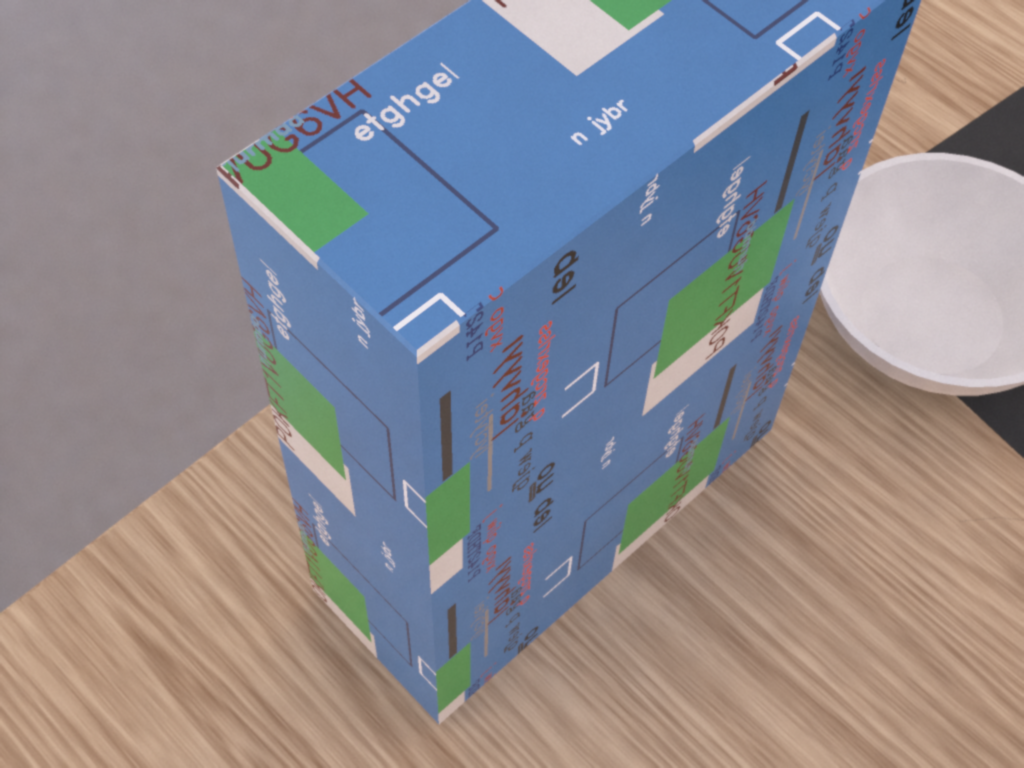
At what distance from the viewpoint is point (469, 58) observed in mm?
315

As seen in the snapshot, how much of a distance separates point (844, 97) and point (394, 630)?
0.632 feet

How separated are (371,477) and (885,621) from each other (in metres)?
0.208

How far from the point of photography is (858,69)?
343 mm

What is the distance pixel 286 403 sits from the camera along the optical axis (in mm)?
368

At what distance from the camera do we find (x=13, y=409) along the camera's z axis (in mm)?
949

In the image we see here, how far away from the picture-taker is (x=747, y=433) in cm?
49.5

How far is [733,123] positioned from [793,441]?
0.221 m

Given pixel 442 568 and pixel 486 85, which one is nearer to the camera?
pixel 486 85

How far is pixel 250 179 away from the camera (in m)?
0.297

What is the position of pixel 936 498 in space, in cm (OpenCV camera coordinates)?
(14.2, 3.8, 50.4)

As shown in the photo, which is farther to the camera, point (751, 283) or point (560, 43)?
point (751, 283)

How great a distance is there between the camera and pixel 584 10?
0.322 metres

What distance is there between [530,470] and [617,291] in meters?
0.058

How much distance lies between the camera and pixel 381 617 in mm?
431

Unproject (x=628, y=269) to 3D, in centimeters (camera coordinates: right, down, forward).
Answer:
(2.5, -2.5, 32.4)

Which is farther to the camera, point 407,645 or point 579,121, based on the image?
point 407,645
